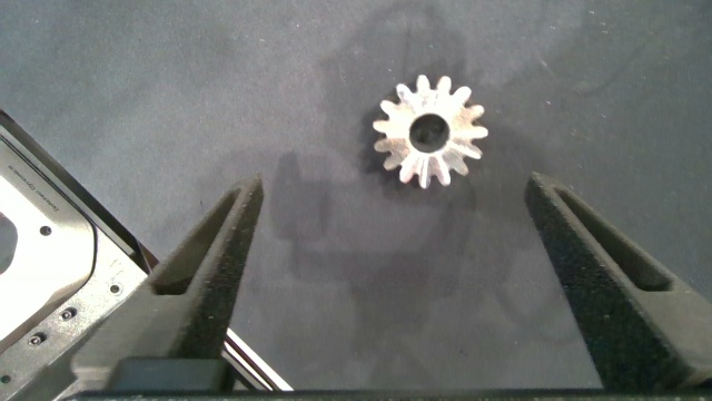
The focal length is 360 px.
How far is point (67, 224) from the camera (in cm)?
26.2
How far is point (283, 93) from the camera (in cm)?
16.1
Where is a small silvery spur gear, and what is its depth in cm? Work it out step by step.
Location: (428, 128)
Edges: (424, 75), (434, 175)
Size in pixels = √((434 − 424)² + (175 − 75)²) = 100 px
Real size ≈ 3.8 cm
Distance = focal length × real size ÷ size in pixels = 360 × 3.8 ÷ 100 = 13.7 cm
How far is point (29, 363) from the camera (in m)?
0.271
